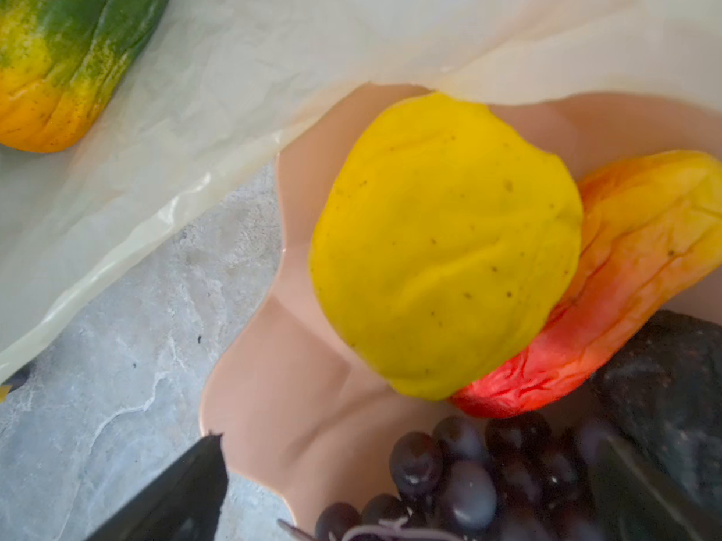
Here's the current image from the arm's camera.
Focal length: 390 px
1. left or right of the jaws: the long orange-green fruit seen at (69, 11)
It's left for the long orange-green fruit seen at (69, 11).
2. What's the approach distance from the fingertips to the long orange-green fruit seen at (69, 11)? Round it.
12 cm from the fingertips.
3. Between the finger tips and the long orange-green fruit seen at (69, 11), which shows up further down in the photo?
The finger tips are further down in the photo.
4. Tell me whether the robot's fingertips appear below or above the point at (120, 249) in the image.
The robot's fingertips appear below the point at (120, 249) in the image.
